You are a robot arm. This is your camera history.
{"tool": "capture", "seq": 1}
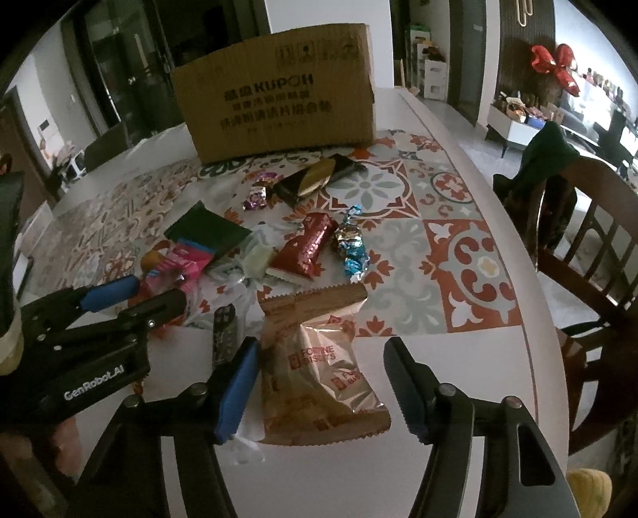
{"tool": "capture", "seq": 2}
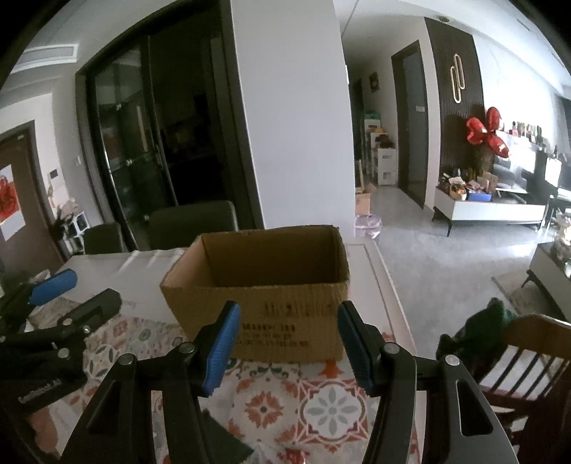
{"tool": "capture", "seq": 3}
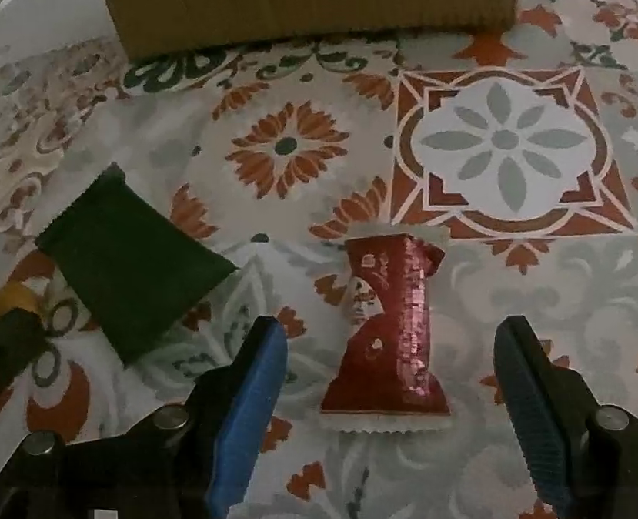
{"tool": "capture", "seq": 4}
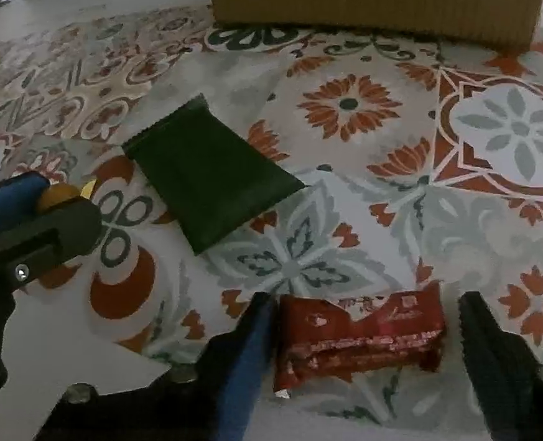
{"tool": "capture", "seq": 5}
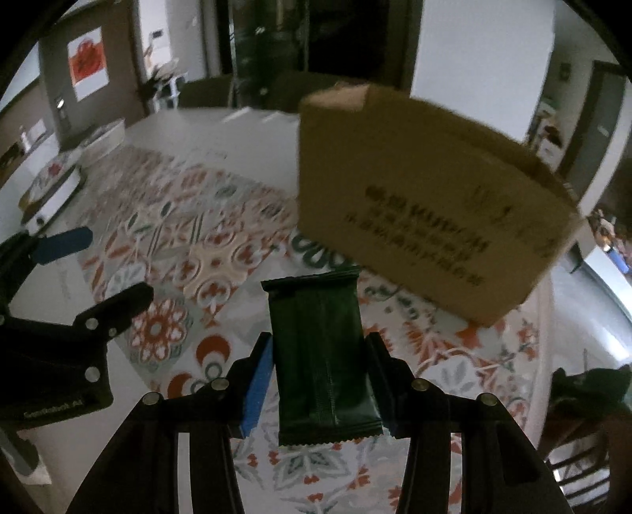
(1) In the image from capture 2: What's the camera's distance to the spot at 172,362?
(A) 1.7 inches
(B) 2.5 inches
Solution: B
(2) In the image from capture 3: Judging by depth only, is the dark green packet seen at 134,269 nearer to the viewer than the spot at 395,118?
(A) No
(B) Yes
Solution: B
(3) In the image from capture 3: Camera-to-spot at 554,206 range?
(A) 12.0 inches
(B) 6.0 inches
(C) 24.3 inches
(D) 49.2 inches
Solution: B
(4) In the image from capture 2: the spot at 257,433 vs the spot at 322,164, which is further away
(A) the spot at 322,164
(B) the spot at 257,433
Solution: A
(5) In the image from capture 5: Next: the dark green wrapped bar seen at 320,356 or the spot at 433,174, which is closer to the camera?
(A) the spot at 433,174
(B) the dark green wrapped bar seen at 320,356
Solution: B
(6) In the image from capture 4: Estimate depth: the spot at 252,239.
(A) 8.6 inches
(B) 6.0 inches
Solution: B
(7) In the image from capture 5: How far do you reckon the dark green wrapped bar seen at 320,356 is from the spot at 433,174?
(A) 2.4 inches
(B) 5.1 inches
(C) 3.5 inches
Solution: B
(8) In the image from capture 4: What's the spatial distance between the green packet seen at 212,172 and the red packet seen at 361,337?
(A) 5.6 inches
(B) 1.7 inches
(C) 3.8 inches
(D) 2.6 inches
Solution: C
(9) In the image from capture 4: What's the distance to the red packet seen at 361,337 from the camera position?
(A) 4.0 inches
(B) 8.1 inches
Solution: A
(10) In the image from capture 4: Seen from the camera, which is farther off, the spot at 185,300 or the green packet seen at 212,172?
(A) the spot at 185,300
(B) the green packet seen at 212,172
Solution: B
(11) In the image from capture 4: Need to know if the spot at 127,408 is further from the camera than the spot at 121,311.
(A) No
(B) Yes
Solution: A
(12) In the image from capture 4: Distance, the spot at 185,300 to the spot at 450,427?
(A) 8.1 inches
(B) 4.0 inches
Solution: B
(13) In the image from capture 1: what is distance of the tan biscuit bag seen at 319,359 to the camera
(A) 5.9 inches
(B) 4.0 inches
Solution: B
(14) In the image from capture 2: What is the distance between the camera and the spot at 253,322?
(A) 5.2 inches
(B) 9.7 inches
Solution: B
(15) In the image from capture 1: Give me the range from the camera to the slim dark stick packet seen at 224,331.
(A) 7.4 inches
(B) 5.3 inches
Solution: B
